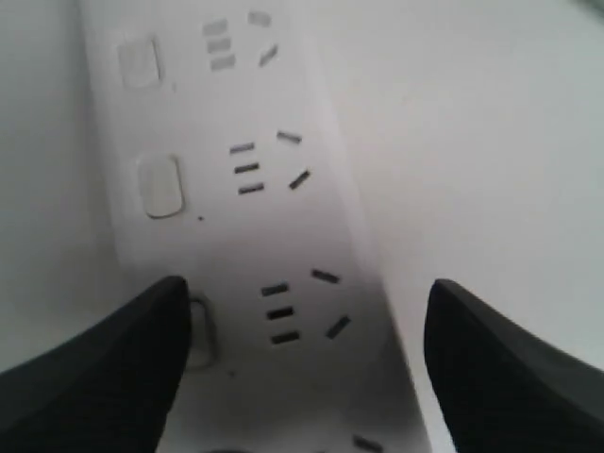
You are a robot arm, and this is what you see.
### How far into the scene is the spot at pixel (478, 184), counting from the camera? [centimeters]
15.7 centimeters

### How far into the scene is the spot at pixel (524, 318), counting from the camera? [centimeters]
14.8 centimeters

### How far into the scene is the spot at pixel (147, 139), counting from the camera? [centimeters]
13.7 centimeters

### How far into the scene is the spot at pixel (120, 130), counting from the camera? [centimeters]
13.8 centimeters

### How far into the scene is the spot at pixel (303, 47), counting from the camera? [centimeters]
14.2 centimeters

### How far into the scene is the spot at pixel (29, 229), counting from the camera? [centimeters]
15.7 centimeters

